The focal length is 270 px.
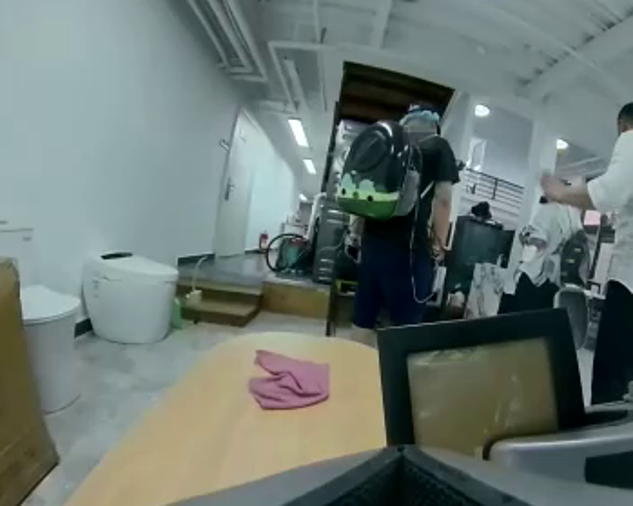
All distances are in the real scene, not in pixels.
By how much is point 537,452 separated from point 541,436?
0.015 metres

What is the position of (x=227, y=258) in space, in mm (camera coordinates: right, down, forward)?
(-1271, 55, 4058)

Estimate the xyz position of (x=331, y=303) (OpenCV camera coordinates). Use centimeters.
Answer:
(10.4, 38.8, 211.4)

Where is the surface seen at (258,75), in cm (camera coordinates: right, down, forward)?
(-74.1, -204.7, 311.8)

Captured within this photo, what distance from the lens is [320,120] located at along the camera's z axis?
4.397m

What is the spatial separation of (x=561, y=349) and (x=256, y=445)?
15.84 inches

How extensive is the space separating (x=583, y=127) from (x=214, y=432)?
4185 millimetres

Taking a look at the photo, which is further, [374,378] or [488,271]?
[488,271]

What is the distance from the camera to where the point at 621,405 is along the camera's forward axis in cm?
8.2

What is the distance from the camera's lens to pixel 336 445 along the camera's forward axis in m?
0.350

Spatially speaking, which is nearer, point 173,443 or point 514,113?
point 173,443

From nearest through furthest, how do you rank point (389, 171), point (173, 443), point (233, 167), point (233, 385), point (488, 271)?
point (173, 443), point (233, 385), point (389, 171), point (488, 271), point (233, 167)

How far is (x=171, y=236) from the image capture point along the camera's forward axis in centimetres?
271.5

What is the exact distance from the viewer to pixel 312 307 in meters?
2.573

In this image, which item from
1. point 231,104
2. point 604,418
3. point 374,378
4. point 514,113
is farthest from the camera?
point 231,104

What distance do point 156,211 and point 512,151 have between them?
180.16 inches

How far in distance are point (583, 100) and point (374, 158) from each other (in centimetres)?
297.4

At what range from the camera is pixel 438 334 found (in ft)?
0.427

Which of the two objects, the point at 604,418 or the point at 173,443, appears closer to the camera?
the point at 604,418

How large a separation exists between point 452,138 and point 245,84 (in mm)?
2797

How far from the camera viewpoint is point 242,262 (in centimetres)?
388.8

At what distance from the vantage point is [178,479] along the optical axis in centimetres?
26.7

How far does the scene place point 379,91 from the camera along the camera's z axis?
3.071 m
